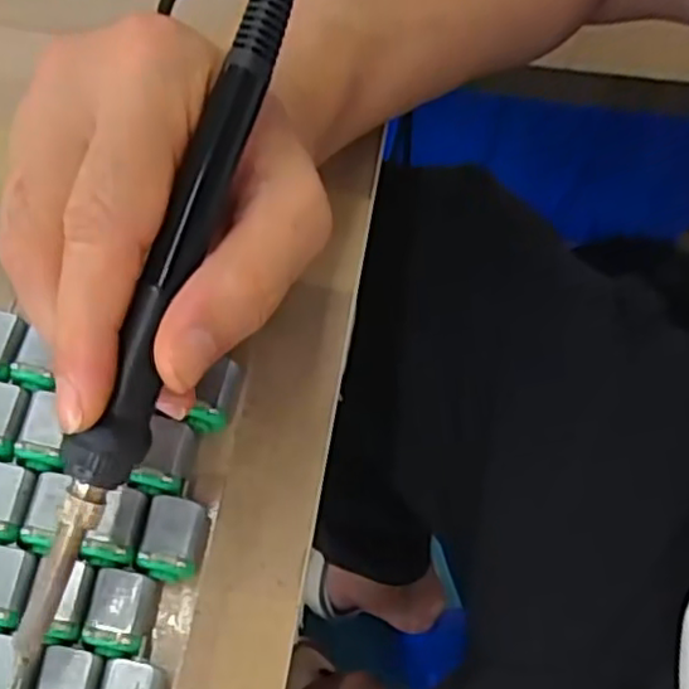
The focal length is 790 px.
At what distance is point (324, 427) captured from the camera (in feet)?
0.945

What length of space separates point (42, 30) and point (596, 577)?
1.212 ft

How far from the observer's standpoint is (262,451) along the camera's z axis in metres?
0.279

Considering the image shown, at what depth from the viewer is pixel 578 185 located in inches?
43.53

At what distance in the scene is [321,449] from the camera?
28.3 centimetres

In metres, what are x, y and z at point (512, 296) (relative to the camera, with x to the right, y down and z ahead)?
(0.100, -0.024, 0.509)

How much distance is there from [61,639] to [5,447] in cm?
6.8

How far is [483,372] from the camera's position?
0.526 metres

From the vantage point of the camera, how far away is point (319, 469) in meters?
0.279

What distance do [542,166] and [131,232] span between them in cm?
93.5

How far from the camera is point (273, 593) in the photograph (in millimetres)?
255

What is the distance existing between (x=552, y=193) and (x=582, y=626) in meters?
0.808

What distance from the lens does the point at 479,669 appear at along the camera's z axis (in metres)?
0.391

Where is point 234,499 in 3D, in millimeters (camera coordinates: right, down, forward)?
(-39, 56, 270)

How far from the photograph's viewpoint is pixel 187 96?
0.206 m

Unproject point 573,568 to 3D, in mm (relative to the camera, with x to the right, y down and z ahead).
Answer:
(119, 121, 415)
